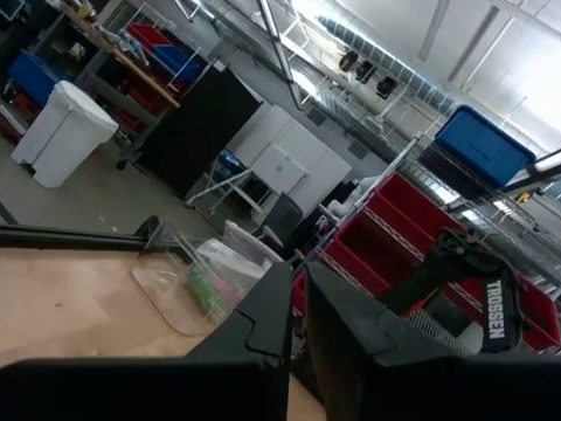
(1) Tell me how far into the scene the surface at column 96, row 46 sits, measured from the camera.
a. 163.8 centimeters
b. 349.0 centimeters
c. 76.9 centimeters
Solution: b
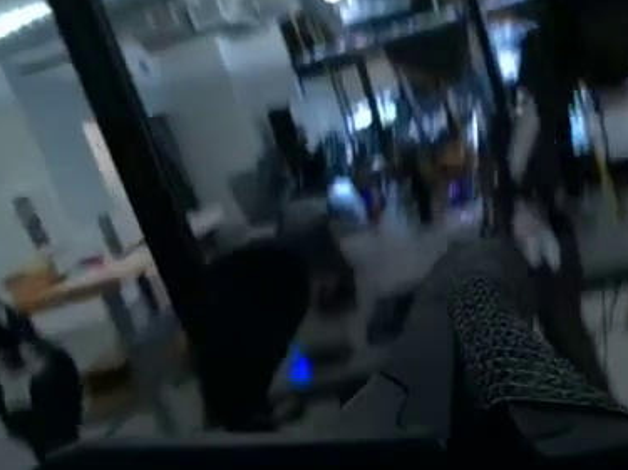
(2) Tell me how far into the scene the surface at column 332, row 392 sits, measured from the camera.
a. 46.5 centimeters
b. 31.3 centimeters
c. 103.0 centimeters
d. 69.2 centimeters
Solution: c
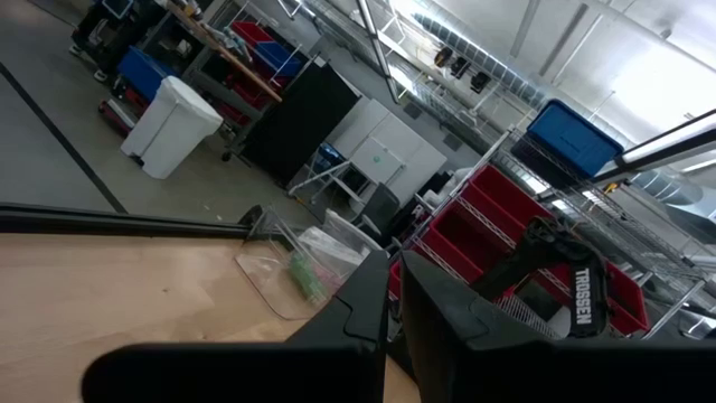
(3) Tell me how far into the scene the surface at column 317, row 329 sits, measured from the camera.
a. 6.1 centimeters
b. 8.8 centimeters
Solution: a
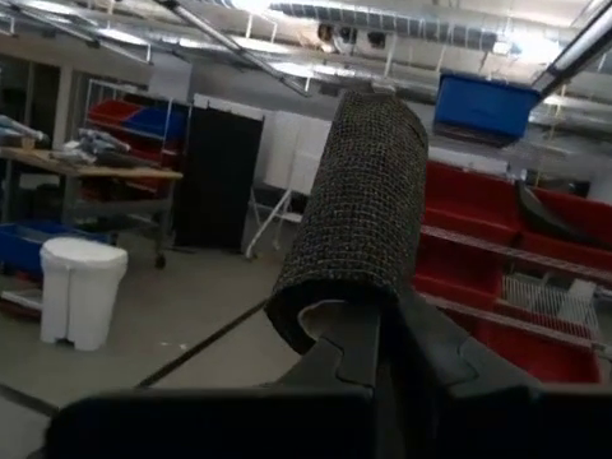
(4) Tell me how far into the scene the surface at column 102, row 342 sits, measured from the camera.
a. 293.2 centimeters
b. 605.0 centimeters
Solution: a
